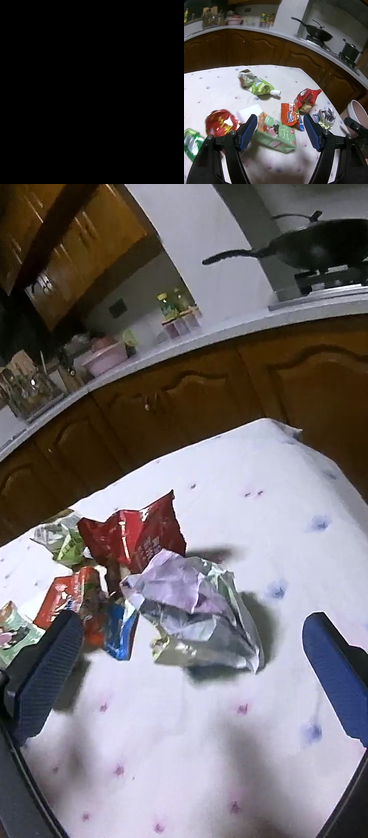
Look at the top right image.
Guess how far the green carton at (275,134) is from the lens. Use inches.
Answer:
5.5 in
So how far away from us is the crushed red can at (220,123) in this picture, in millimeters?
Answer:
133 mm
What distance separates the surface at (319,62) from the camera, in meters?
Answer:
0.664 m
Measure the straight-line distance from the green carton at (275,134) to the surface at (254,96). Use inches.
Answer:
5.5 in
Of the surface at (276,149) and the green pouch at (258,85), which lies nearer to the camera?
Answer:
the surface at (276,149)
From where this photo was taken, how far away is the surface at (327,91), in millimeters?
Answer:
770 mm
